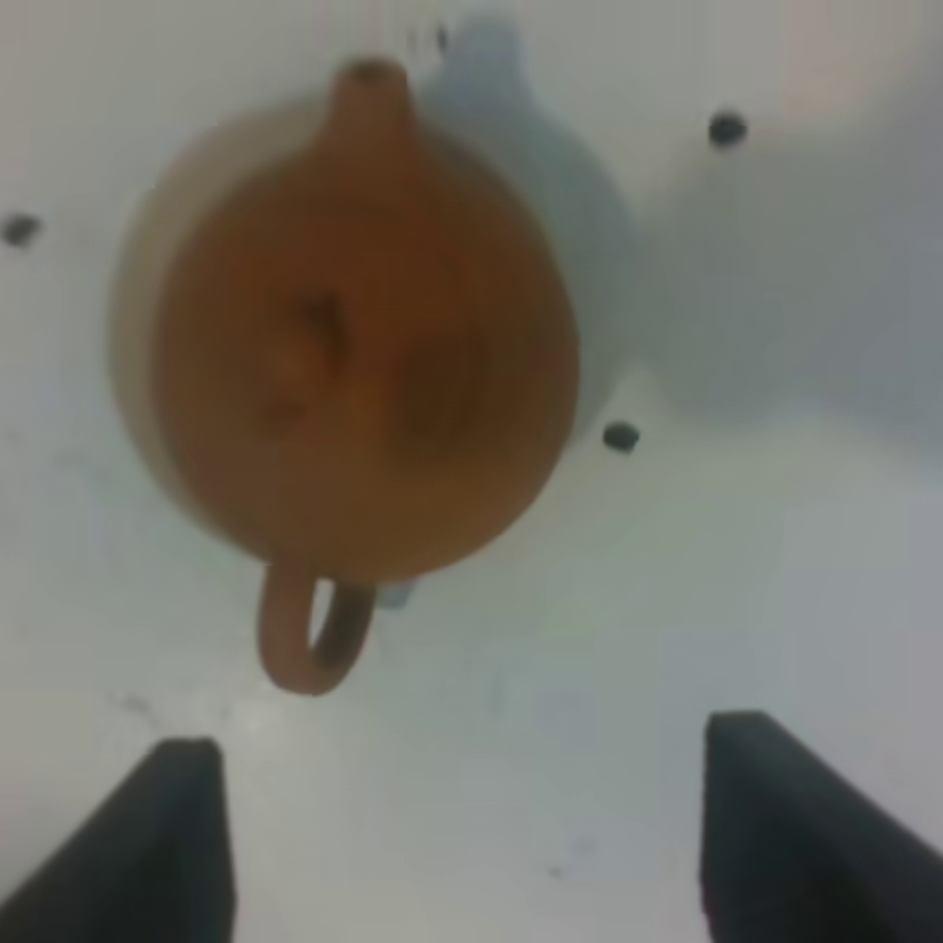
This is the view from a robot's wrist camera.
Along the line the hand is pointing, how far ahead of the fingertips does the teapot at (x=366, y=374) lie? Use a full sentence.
In the gripper's forward direction, the gap from the tips to the teapot at (x=366, y=374) measures 105 millimetres.
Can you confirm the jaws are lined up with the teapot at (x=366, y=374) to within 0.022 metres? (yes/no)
Yes.
